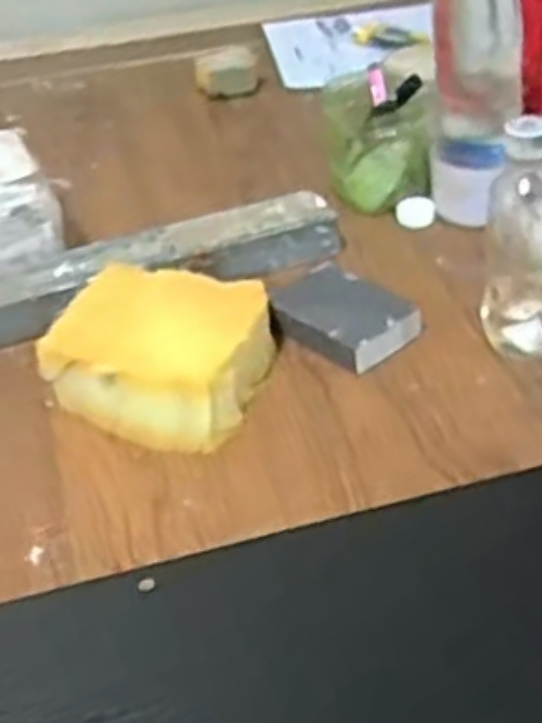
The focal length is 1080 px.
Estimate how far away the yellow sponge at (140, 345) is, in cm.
74.9
